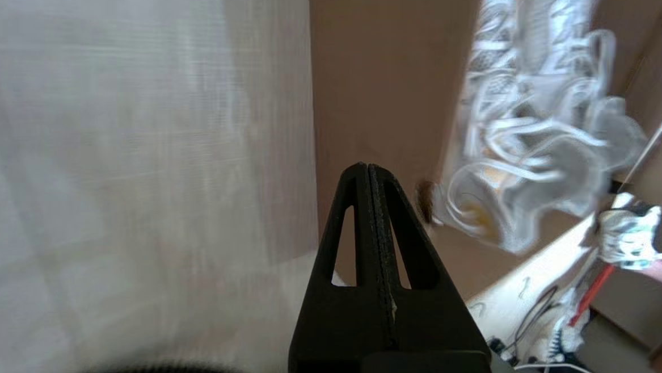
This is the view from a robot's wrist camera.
Question: How far is the spot at pixel (72, 46) from where the picture was taken in centimeters? Tell me briefly.
Answer: 16.5 centimetres from the camera.

Question: For the log: distance between the spot at pixel (307, 162) and the spot at pixel (58, 94) in centimeters? Tell me briefly.
Answer: I get 15.5 centimetres.

Question: Would the spot at pixel (35, 176) be farther from the viewpoint than the spot at pixel (38, 360)?
Answer: no

Question: How far is the spot at pixel (261, 351) from where the picture was taken in centimeters? Tell me briefly.
Answer: Roughly 38.4 centimetres from the viewpoint.

Question: The spot at pixel (307, 162) and the spot at pixel (201, 368): which is further from the camera? Tell me briefly.
Answer: The spot at pixel (201, 368), it's more distant.

